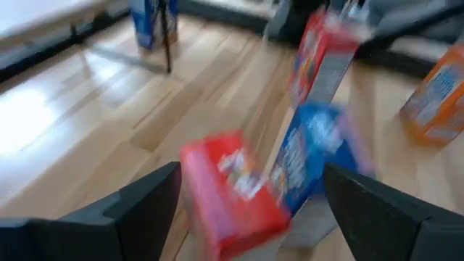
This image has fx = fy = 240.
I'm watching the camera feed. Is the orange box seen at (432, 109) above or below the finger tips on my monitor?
above
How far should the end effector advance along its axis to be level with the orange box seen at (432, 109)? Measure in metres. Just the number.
0.21
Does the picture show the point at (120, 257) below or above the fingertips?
below
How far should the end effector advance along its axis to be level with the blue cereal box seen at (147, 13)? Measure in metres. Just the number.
0.34
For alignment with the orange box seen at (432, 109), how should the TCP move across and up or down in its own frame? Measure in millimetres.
right: 259 / down: 23
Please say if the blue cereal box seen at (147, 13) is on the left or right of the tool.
left
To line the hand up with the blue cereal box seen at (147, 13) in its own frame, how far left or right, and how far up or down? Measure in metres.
left: 0.16 / up: 0.11
